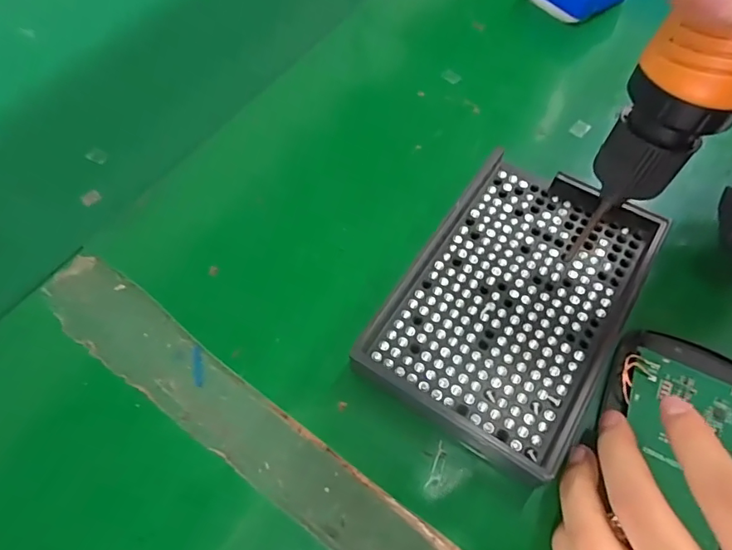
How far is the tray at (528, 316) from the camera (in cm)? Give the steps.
Endpoints: (579, 180), (452, 436)
True size ≈ 13.3 cm
Size in the image = √((579 - 452)² + (436 - 180)²) = 286 px
Focal length ≈ 480 px
Depth = focal length × true size / size in the image = 480 × 13.3 / 286 = 22.3 cm
